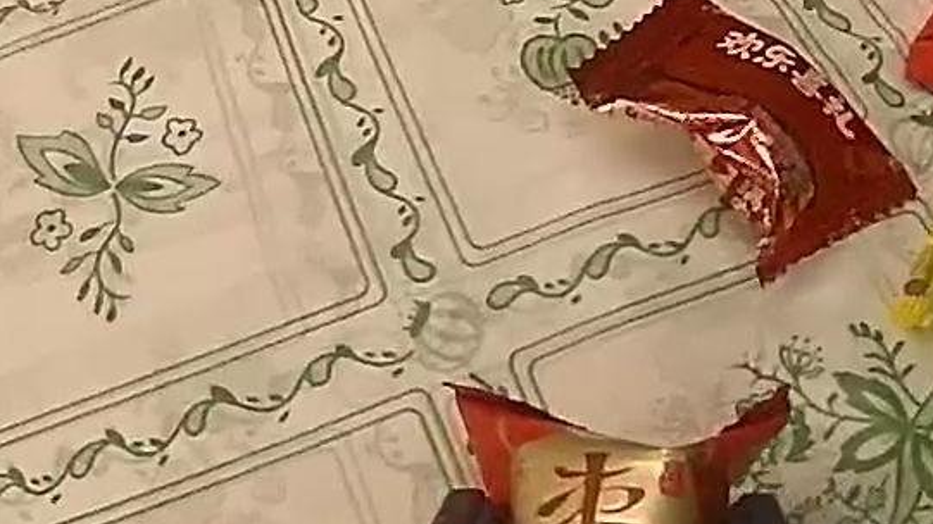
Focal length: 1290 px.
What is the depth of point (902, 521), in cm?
18.0
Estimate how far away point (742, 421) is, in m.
0.18
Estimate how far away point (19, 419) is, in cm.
18.9
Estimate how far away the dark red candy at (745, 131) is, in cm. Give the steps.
Physical size ~ 5.1 cm
Endpoints: (634, 23), (853, 236)
Apparent size = sqrt((853 - 634)**2 + (236 - 23)**2) = 305 px
Depth = focal length * physical size / apparent size = 1290 * 5.1 / 305 = 21.6 cm
